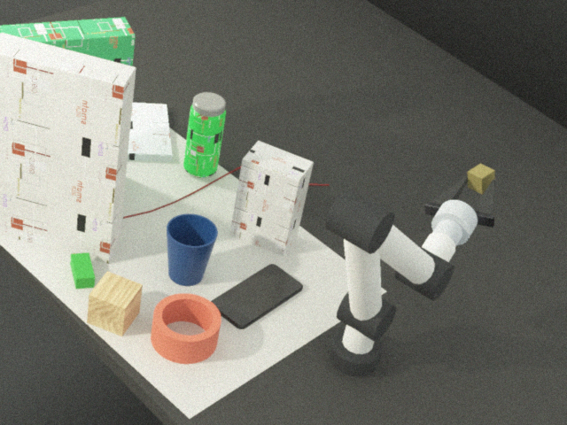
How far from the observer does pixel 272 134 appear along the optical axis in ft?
7.165

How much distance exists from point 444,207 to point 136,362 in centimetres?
52.6

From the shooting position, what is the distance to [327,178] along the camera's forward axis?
6.903 feet

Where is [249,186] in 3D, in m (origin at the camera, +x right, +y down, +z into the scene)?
(-0.055, -0.042, 1.863)

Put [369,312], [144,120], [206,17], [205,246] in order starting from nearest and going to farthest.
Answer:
[369,312]
[205,246]
[144,120]
[206,17]

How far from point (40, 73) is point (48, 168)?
0.167 metres

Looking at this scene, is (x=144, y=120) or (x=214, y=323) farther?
(x=144, y=120)

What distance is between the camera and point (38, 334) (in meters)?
2.580

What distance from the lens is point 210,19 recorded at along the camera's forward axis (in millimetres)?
2473

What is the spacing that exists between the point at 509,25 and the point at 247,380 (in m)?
1.070

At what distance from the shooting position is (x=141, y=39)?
93.24 inches

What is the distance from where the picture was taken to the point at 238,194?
1881mm

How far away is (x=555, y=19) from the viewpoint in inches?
90.23

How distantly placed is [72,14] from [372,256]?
45.22 inches

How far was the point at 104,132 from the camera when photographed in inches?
66.05

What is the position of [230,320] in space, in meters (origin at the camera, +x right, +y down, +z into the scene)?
(-0.081, 0.166, 1.772)

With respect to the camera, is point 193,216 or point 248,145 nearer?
point 193,216
